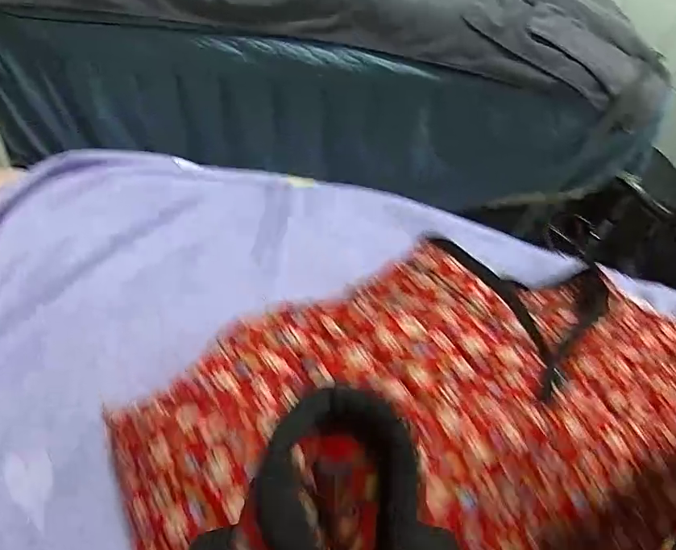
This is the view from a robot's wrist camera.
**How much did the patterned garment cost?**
I can't tell its price from a photo.

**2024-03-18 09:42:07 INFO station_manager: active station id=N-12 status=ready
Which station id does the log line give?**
N-12

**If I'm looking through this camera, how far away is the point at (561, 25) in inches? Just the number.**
26.4

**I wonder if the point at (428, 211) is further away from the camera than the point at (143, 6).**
no

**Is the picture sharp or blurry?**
It's blurry, with visible motion blur on the patterned fabric.

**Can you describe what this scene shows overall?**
A red patterned garment with dark trim around its V-shaped neckline is spread out on a lilac cloth. Behind it is a large dark teal surface with grey fabric lying along its top. A black curved shape, probably part of the gripper, sticks up at the bottom of the view.

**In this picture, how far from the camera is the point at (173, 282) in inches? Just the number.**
11.7

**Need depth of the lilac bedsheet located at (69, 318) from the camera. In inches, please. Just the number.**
10.5

